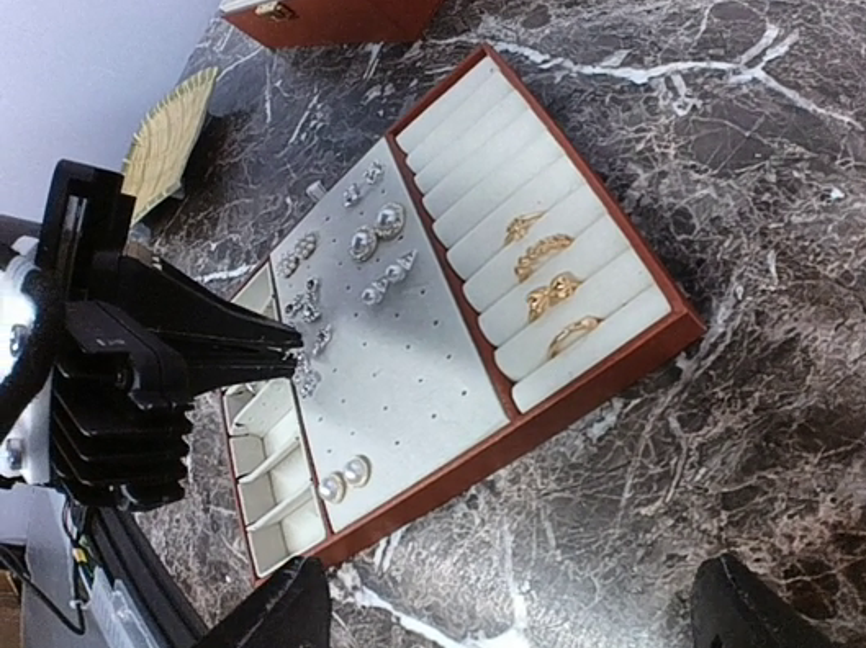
Q1. If the wrist camera were remounted upside down, on which side of the gripper would the sparkly silvery stud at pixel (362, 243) show up in its photos, left or right? Answer in JSON.
A1. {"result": "right"}

Q2. Which direction word would mislead someone about where the sparkly silvery stud is relative to the jewelry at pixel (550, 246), left or right? Answer in JSON.
A2. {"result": "right"}

